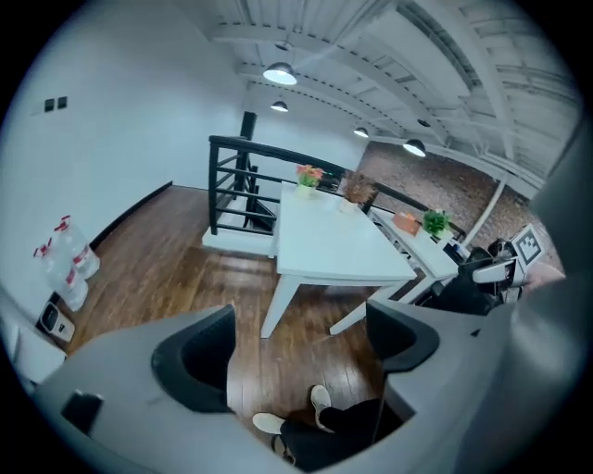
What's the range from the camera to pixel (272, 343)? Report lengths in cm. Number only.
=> 76.6
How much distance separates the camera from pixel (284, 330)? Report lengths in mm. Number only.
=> 861
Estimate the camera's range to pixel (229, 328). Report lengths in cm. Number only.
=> 8.5
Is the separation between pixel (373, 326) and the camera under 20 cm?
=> Yes.
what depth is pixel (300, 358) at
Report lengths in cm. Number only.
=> 72.6
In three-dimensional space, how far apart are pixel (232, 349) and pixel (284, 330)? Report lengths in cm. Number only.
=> 95.8
